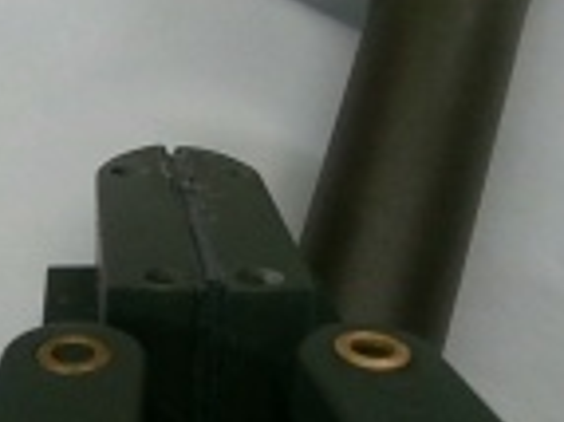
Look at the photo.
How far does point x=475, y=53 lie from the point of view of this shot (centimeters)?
10cm
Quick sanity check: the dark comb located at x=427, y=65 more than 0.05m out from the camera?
yes
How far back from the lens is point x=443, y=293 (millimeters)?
97mm
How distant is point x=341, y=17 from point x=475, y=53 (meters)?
0.03m
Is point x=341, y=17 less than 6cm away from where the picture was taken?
no
